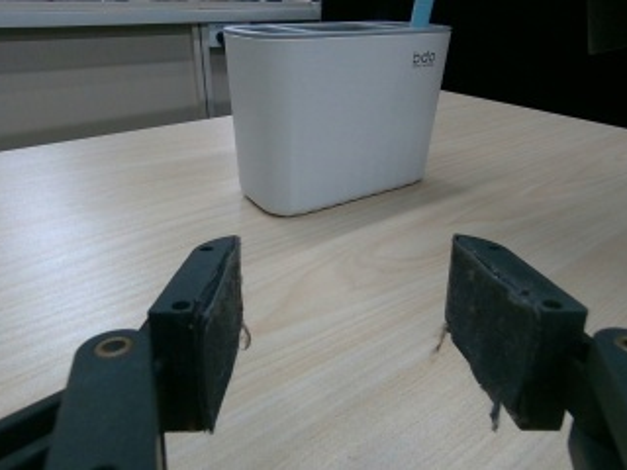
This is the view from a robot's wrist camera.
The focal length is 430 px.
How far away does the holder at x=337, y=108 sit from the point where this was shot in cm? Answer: 25.8
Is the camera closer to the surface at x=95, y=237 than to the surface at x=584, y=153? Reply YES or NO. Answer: YES
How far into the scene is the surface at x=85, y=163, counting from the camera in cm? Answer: 36.7
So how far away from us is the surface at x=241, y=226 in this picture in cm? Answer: 27.1
